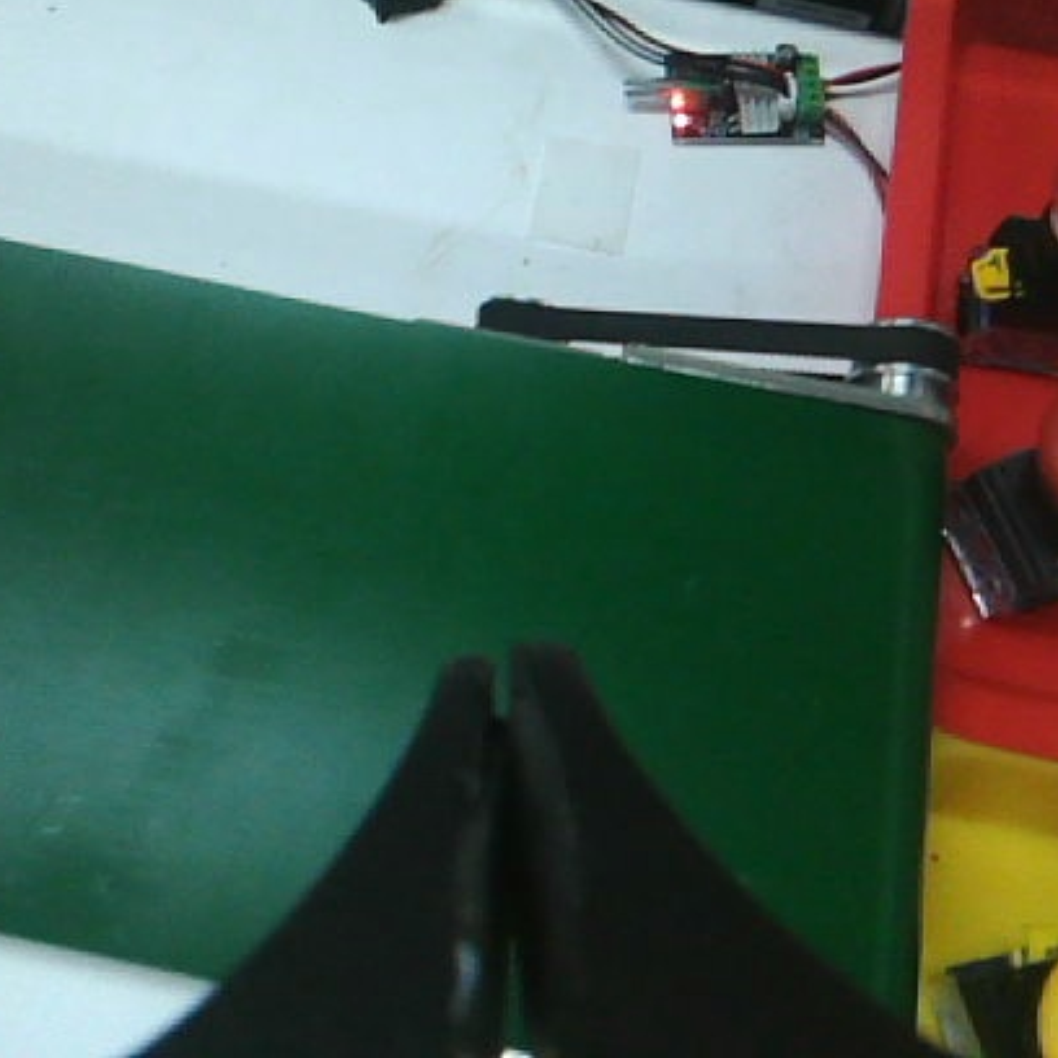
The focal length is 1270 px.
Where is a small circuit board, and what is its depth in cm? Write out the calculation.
Location: (748, 97)
Edge pixels: (626, 95), (823, 95)
Apparent size = 823 − 626 = 197 px
Real size ≈ 6.2 cm
Depth = focal length × real size / apparent size = 1270 × 6.2 / 197 = 40.0 cm
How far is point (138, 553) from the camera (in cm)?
27.3
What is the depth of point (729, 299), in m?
0.39
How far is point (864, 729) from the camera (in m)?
0.26
